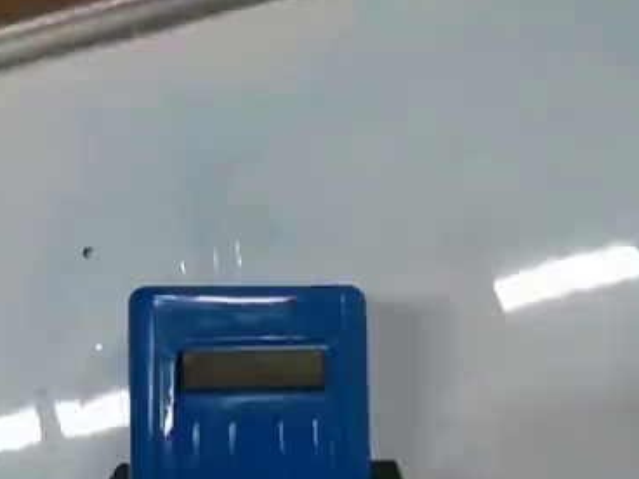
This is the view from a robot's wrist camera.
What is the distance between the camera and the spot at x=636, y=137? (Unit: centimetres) 19.1 cm
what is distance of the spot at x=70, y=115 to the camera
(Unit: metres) 0.214 m
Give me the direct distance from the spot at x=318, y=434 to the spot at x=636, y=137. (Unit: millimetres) 127 mm
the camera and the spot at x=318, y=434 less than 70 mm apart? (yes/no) No
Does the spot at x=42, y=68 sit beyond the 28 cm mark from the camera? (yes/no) No
